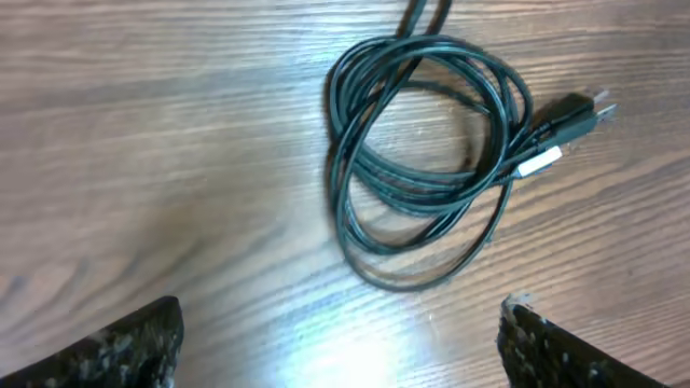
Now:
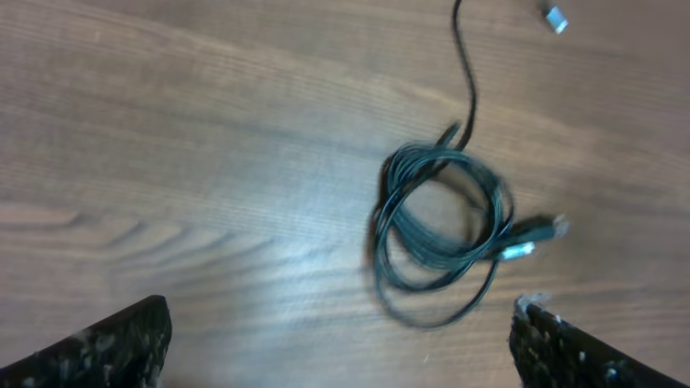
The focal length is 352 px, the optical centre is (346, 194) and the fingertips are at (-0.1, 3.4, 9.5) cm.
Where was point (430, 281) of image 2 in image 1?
[419, 233]
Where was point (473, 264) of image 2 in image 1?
[476, 197]
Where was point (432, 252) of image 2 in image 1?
[416, 203]
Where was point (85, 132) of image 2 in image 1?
out of view
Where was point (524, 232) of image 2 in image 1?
[549, 132]
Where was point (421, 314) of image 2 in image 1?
[416, 267]
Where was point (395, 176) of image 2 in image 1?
[343, 102]
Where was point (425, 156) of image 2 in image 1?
[382, 60]
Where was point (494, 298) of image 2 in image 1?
[510, 222]
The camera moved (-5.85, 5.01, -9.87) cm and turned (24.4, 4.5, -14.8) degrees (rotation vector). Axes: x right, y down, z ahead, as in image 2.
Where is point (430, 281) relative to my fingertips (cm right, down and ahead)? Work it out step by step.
In image 1: (419, 233)
Lens distortion: small
With the camera's turn undone = (419, 233) rotated by (-24.4, -4.5, 14.8) degrees = (364, 418)
Parallax in y = 418 - 281 = 137 px
Pixels from centre = 418 - 194 = 224 px
Depth = (focal length * move down - pixels from centre * move ahead) / parallax = (352 * 5.01 - 224 * (-9.87)) / 137 = (1763.52 - (-2210.88)) / 137 = 3974.4 / 137 = 29.0 cm
Right of the camera = (x - centre x) * depth / focal length = (430 - 346) * 29.0 / 352 = 6.9 cm
Down from the camera = (y - centre y) * depth / focal length = (281 - 194) * 29.0 / 352 = 7.2 cm
From the fingertips = (right, down, depth) - fingertips = (6.9, 7.2, 29.0) - (-0.1, 3.4, 9.5) = (7.0, 3.8, 19.5) cm
Is that point where the fingertips would close? no
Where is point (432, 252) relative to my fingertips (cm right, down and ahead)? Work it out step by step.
In image 1: (416, 203)
Lens distortion: small
With the camera's turn undone = (416, 203) rotated by (-24.4, -4.5, 14.8) degrees = (368, 379)
Parallax in y = 379 - 252 = 127 px
Pixels from centre = 379 - 194 = 185 px
Depth = (focal length * move down - pixels from centre * move ahead) / parallax = (352 * 5.01 - 185 * (-9.87)) / 127 = (1763.52 - (-1825.95)) / 127 = 3589.47 / 127 = 28.3 cm
Right of the camera = (x - centre x) * depth / focal length = (432 - 346) * 28.3 / 352 = 6.9 cm
Down from the camera = (y - centre y) * depth / focal length = (252 - 194) * 28.3 / 352 = 4.7 cm
From the fingertips = (right, down, depth) - fingertips = (6.9, 4.7, 28.3) - (-0.1, 3.4, 9.5) = (7.0, 1.3, 18.8) cm
Is that point where the fingertips would close? no
